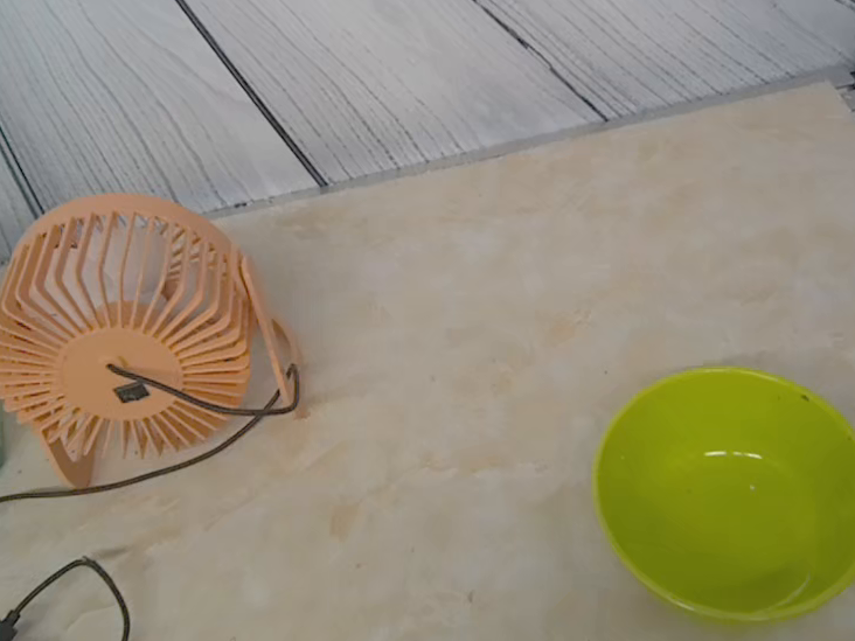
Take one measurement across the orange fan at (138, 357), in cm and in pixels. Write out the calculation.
Actual size ≈ 13.2 cm
Endpoints: (69, 202), (179, 447)
Size in the image = √((179 - 69)² + (447 - 202)²) = 269 px
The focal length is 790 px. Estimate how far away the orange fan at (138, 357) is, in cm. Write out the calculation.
Depth = focal length · actual size / size in the image = 790 · 13.2 / 269 = 38.8 cm
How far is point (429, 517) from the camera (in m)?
0.389
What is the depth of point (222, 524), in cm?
41.1
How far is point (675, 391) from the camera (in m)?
0.360
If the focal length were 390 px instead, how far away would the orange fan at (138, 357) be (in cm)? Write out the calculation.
Depth = focal length · actual size / size in the image = 390 · 13.2 / 269 = 19.1 cm
